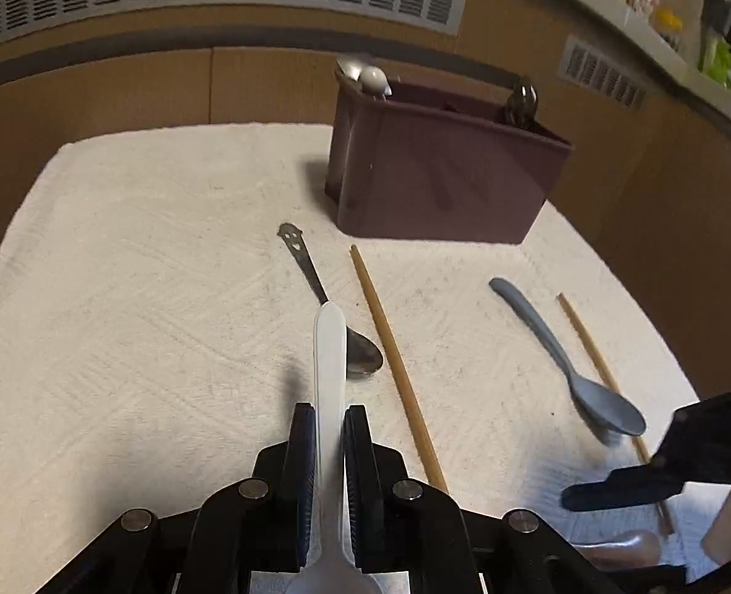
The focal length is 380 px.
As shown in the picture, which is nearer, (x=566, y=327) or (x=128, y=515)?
(x=128, y=515)

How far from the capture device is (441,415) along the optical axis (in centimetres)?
18.8

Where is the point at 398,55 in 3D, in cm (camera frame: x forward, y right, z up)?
(40.1, 4.7, 29.7)

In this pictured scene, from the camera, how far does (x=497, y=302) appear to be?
263 millimetres

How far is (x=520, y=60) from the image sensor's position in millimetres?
435

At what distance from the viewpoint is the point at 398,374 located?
0.198 meters

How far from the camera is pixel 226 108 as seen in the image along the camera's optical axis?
0.380 metres

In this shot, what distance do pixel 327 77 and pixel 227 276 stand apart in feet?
0.994

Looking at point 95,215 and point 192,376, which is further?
point 95,215

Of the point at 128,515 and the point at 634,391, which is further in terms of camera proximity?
the point at 634,391

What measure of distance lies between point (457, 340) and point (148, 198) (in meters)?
0.252

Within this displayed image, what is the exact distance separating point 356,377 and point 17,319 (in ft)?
0.682

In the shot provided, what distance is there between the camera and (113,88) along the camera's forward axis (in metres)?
0.305

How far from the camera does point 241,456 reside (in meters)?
0.148

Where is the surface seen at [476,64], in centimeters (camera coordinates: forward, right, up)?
(43.2, 15.8, 31.4)

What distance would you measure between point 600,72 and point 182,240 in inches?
26.54

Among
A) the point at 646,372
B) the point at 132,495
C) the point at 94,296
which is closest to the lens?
the point at 132,495

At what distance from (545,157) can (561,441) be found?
0.204 metres

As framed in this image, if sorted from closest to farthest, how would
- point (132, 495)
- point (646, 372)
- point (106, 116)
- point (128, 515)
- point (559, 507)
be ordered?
point (128, 515)
point (132, 495)
point (559, 507)
point (646, 372)
point (106, 116)

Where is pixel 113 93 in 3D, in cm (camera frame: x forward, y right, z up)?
(30.9, -27.1, 23.2)

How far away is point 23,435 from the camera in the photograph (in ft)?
0.385

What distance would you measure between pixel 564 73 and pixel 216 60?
0.501 m

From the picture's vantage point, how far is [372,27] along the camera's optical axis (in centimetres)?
36.1
